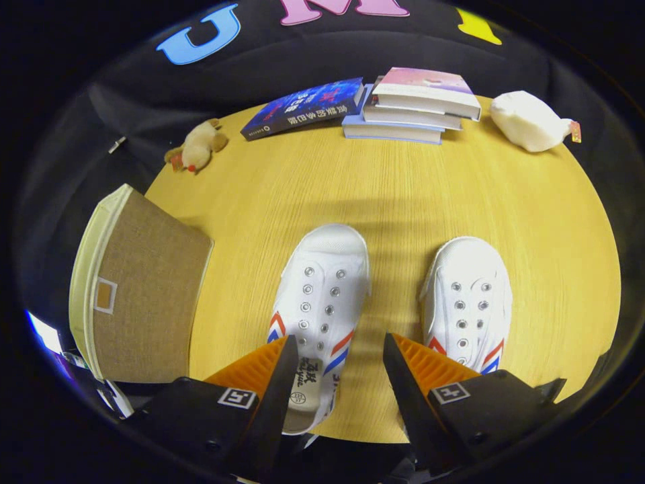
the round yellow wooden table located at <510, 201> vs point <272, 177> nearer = The round yellow wooden table located at <510, 201>.
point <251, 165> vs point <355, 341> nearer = Point <355, 341>.
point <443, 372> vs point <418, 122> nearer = Point <443, 372>.
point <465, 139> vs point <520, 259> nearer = Point <520, 259>.
